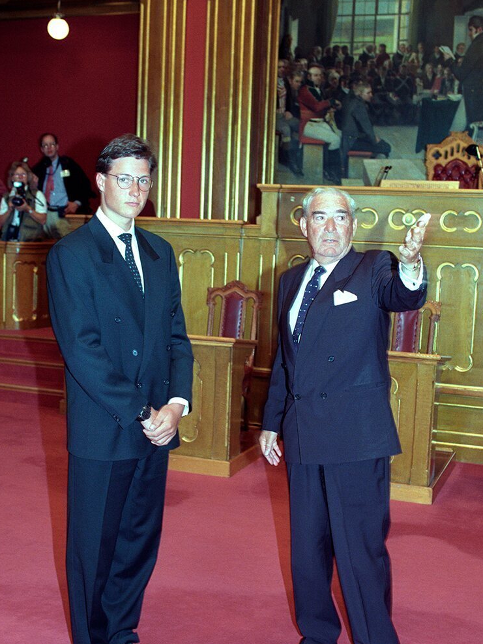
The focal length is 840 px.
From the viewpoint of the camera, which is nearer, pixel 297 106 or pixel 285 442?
pixel 285 442

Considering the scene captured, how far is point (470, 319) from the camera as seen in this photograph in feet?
18.7

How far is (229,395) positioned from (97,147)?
634cm

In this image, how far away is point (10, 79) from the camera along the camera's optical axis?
10928 millimetres

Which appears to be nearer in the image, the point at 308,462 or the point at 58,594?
the point at 308,462

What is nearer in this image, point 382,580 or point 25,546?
point 382,580

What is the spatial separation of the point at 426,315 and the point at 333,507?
10.7ft

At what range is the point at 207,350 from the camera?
16.7 feet

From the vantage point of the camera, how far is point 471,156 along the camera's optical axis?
7993 millimetres

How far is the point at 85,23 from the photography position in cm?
1044

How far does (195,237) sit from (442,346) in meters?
2.05

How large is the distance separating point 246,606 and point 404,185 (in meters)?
3.56

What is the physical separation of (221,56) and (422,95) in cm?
213

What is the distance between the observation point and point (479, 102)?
8.50 metres

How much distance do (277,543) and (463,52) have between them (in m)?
6.30

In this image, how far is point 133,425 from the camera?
2378 mm

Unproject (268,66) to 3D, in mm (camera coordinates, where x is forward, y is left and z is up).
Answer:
(8537, -277, 2583)

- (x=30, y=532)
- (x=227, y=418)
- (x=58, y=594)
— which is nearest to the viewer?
(x=58, y=594)

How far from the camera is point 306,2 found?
884 cm

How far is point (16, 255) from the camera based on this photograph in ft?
25.0

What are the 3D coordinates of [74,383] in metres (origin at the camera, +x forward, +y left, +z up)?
(2.37, 0.47, -0.18)

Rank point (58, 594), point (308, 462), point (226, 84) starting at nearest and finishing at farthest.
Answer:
1. point (308, 462)
2. point (58, 594)
3. point (226, 84)

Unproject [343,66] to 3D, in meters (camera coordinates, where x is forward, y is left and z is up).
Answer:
(8.90, -1.08, 2.70)
